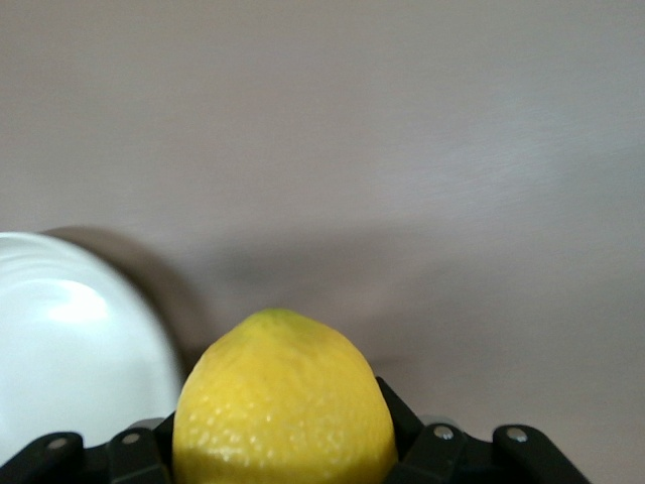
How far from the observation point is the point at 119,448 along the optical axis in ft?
0.332

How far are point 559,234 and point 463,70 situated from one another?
0.094 meters

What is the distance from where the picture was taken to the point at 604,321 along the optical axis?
0.621ft

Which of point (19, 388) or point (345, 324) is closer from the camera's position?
point (345, 324)

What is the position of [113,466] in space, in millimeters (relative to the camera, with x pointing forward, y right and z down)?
(92, -50, 53)

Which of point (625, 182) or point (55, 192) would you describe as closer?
point (625, 182)

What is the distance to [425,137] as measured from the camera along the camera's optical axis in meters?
0.196

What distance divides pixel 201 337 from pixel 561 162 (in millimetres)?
209

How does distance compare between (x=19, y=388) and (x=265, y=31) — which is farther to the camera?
(x=19, y=388)

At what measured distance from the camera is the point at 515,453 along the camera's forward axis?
0.314 ft

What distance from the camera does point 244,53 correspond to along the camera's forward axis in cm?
20.7

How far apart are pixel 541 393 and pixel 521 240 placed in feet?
0.257

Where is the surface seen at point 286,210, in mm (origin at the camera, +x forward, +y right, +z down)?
(208, -20, -18)

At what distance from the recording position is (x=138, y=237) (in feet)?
0.720

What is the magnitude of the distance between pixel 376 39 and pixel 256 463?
0.193 metres

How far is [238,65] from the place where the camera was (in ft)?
0.681

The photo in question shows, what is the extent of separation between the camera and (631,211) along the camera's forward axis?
0.185 metres

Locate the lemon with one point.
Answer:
(284, 403)
